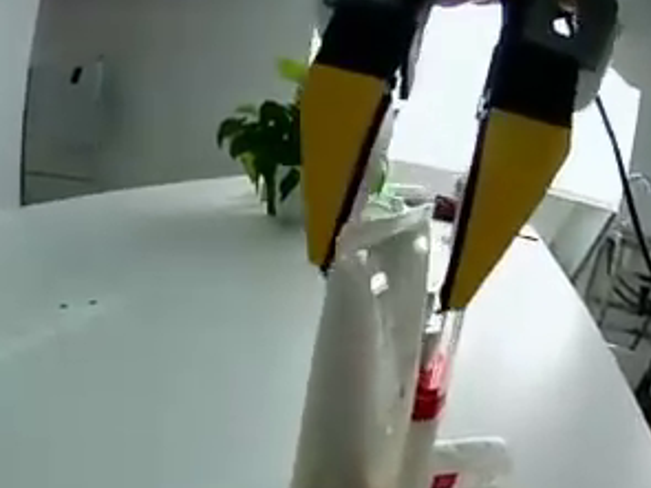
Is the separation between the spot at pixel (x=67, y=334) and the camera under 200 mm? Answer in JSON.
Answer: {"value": false}
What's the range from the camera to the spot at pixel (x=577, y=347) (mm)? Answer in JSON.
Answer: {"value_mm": 526}
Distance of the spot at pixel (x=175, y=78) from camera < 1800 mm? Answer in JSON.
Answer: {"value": false}
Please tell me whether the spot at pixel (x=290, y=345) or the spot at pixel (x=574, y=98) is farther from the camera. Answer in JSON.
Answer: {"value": "spot at pixel (x=290, y=345)"}
